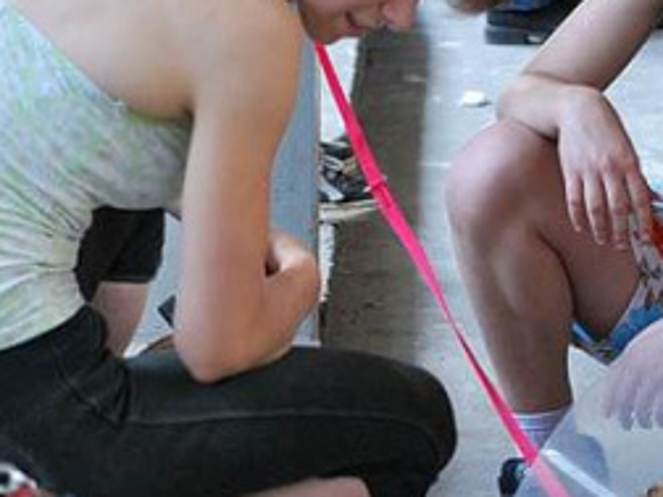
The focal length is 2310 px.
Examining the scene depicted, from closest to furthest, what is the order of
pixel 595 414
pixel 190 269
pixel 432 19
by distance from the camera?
1. pixel 190 269
2. pixel 595 414
3. pixel 432 19

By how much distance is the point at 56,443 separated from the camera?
2661mm

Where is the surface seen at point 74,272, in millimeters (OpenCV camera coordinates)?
(-319, 30, 2891)

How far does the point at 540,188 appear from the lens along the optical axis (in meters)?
3.43

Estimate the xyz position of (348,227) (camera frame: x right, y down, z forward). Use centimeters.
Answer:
(4, -5, 529)

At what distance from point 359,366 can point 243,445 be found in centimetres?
20

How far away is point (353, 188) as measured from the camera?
5.38m

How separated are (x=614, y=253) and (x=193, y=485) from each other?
3.12ft

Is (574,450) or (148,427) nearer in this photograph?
(148,427)

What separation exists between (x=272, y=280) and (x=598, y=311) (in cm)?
90

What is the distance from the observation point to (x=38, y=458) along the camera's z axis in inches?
105

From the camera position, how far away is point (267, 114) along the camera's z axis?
254cm

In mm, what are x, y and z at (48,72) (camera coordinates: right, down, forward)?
(-319, -199, 2623)

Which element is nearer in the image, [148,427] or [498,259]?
[148,427]

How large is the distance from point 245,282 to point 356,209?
8.99 ft

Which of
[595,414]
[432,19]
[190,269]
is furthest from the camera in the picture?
[432,19]

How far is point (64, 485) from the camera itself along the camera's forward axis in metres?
2.65

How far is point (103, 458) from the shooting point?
2683 millimetres

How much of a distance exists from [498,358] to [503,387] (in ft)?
0.29

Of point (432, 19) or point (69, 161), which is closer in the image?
point (69, 161)

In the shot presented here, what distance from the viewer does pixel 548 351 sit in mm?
3461

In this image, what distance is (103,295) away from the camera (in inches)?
128

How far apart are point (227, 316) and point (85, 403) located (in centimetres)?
20
